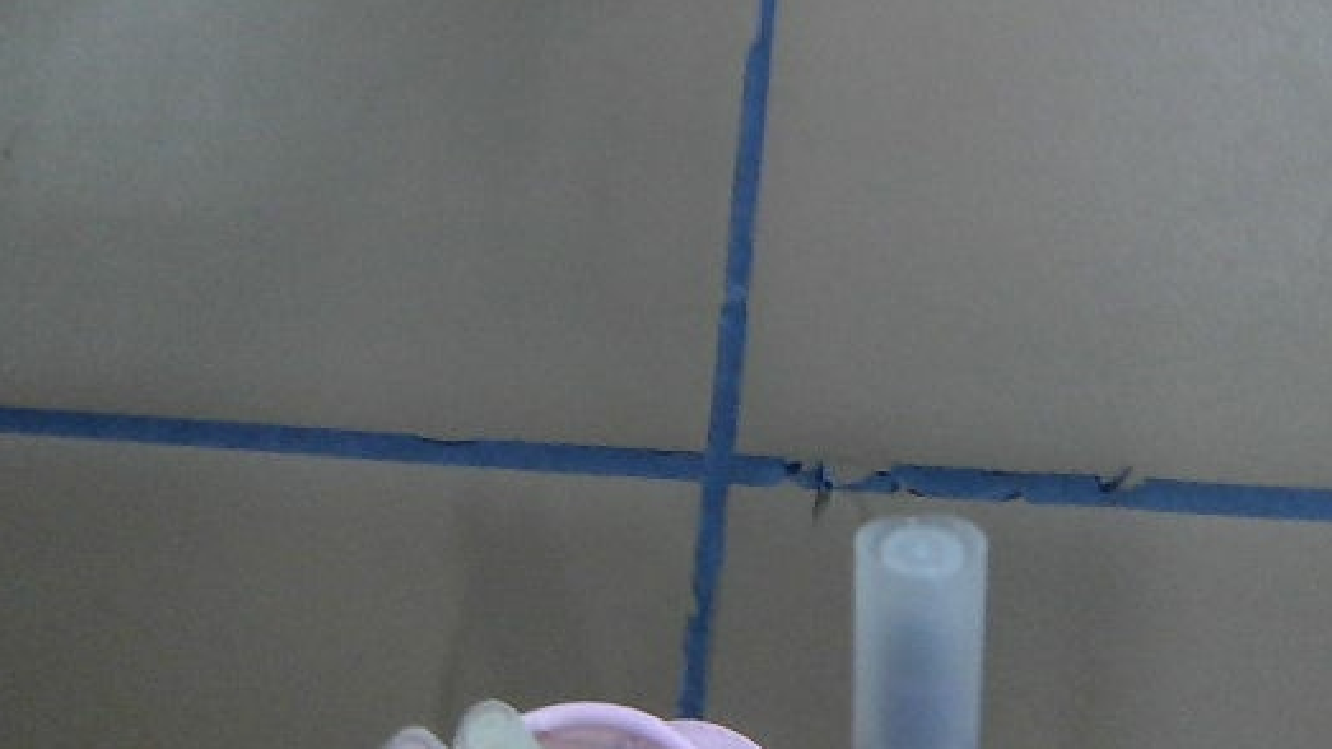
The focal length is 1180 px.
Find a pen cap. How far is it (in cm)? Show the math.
Position in the image: (920, 564)
Edges: (853, 671), (978, 676)
Size in pixels = sqrt((978 - 853)**2 + (676 - 671)**2) = 125 px
True size ~ 1.6 cm
Depth = focal length * true size / size in pixels = 1180 * 1.6 / 125 = 15.1 cm
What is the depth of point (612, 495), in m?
0.397
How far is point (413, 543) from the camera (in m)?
0.401
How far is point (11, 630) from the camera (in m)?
0.412
